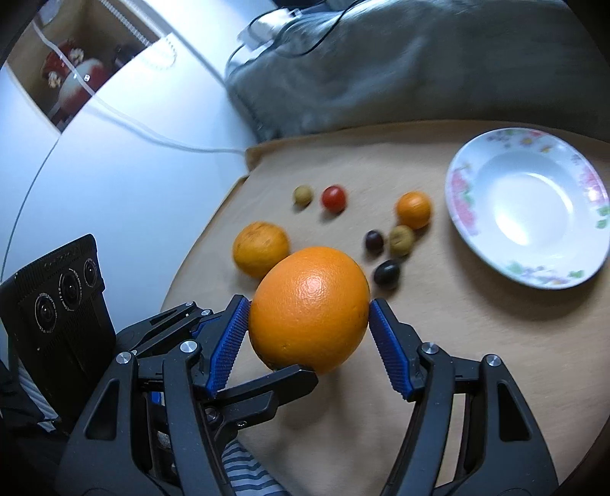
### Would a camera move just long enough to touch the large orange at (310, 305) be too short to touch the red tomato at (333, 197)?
yes

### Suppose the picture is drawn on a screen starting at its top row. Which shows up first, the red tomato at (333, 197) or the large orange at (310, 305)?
the red tomato

